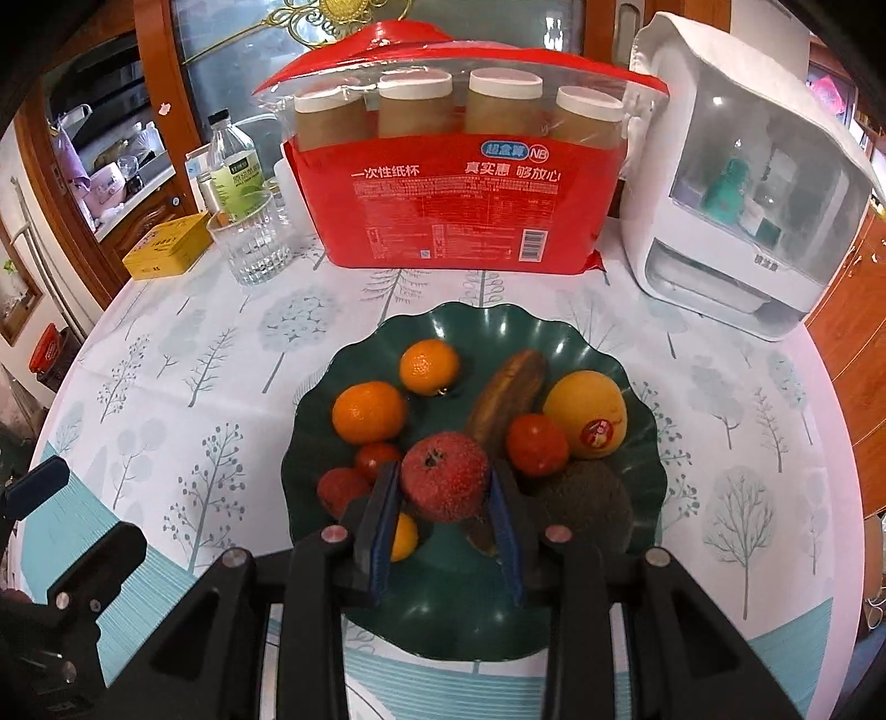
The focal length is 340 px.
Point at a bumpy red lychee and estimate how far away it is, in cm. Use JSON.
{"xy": [446, 477], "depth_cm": 10.6}
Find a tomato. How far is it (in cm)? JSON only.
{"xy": [536, 445], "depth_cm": 16.2}
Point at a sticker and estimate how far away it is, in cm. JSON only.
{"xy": [598, 434], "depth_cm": 17.6}
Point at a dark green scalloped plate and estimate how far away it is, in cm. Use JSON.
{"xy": [598, 361], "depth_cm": 22.9}
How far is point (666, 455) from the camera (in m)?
0.208
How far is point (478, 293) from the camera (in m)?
0.305
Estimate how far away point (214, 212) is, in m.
0.394
